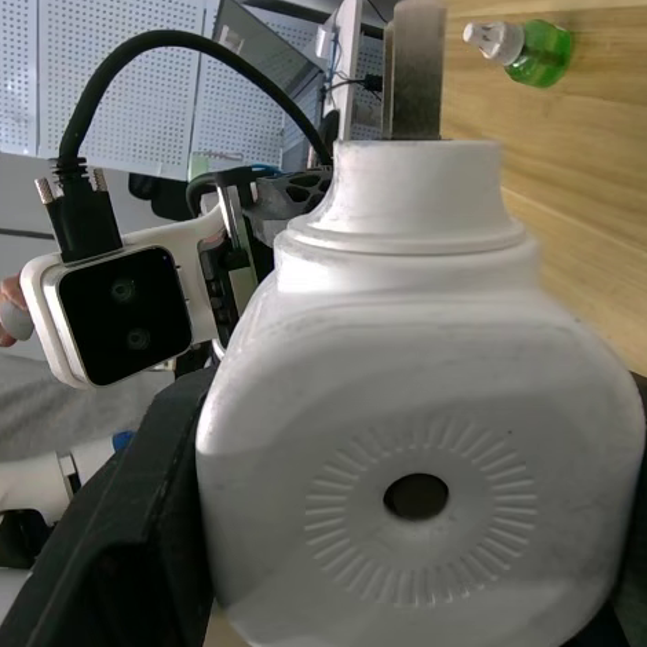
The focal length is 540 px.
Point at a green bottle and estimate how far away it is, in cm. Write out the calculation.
Pixel: (534, 51)
Opposite edges: (466, 29), (568, 63)
Apparent size = √((568 − 466)² + (63 − 29)²) = 108 px
Real size ≈ 7.9 cm
Depth = focal length × real size ÷ apparent size = 540 × 7.9 ÷ 108 = 39.5 cm
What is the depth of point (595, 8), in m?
0.374
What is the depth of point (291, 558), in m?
0.070
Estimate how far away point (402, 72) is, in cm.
6.8
